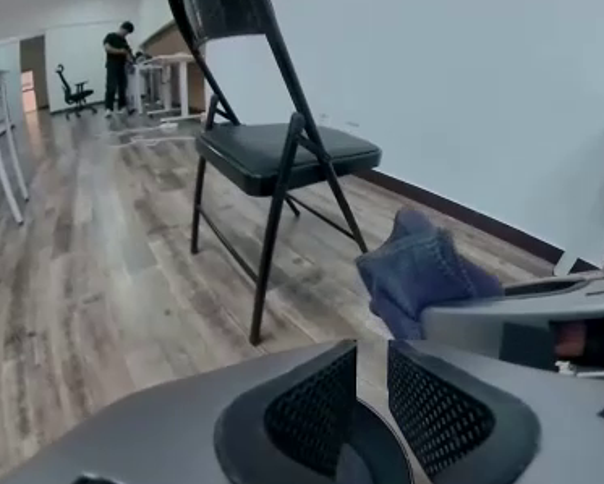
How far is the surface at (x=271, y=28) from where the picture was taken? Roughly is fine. about 11 in
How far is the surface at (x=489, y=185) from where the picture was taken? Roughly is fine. about 36 in
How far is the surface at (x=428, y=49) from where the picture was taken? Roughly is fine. about 34 in
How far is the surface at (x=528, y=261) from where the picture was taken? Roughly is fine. about 31 in
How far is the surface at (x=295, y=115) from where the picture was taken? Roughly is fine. about 15 in
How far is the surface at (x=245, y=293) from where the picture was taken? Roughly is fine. about 29 in
